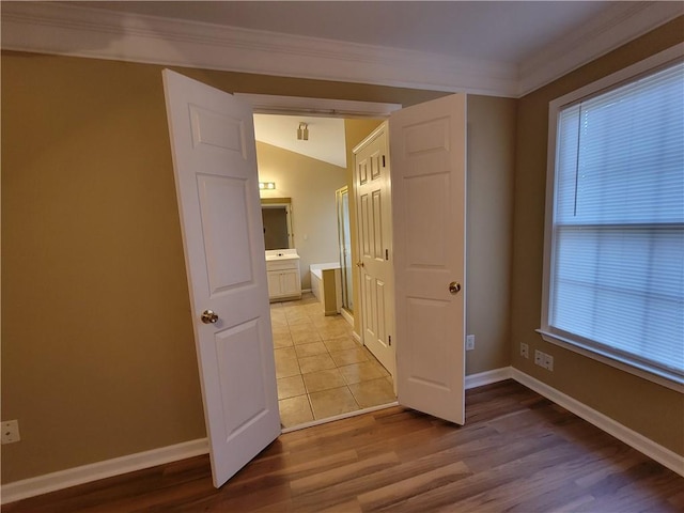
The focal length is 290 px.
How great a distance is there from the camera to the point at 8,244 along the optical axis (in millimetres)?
1423

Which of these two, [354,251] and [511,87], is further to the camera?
[354,251]

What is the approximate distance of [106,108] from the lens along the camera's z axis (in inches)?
59.4

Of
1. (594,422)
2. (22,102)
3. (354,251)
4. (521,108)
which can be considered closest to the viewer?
(22,102)

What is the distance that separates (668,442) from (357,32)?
280 centimetres

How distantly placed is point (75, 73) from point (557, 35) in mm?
2708

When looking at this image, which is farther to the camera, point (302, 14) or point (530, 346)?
point (530, 346)

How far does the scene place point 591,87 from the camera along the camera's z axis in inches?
67.8

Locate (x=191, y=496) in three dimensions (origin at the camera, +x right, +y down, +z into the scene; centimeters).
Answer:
(-78, 125, 151)

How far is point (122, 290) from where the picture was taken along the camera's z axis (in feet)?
5.26

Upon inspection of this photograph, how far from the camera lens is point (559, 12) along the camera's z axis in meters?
1.56

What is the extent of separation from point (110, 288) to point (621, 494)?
110 inches

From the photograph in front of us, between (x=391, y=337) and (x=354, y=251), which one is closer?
(x=391, y=337)

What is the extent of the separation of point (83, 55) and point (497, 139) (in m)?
2.60

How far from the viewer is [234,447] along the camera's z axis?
5.26 feet

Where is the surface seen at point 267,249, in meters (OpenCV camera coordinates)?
(-1.46, -0.14, 5.68)

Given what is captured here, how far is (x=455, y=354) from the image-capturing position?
1.84 m

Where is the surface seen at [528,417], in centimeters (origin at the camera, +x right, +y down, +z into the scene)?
(126, 109, 196)

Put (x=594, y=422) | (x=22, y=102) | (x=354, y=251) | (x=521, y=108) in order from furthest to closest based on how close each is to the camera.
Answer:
(x=354, y=251) > (x=521, y=108) > (x=594, y=422) > (x=22, y=102)

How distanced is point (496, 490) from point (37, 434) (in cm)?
241

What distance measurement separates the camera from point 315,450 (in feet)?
5.83

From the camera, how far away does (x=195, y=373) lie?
1761 mm

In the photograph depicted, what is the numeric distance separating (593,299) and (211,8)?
107 inches
